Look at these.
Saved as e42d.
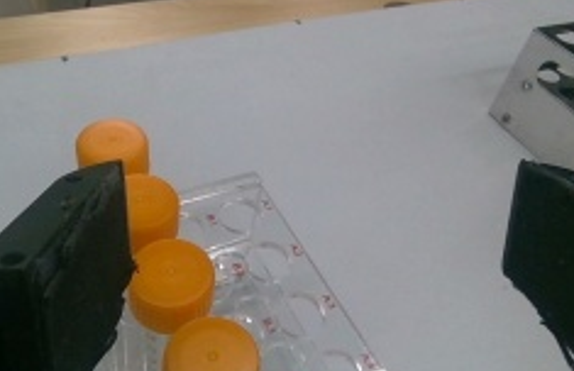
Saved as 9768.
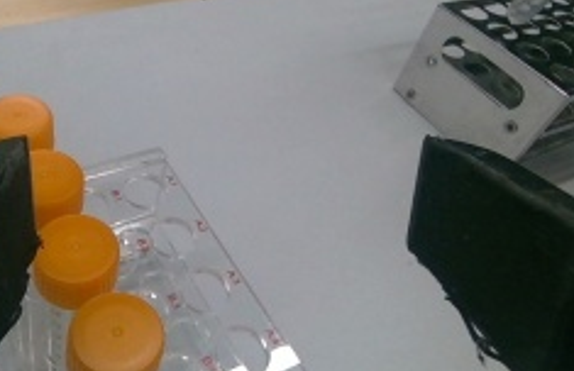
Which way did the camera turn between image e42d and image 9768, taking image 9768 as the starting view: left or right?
left
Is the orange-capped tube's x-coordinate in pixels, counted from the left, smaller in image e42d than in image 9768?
no
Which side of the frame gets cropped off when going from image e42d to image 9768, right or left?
left
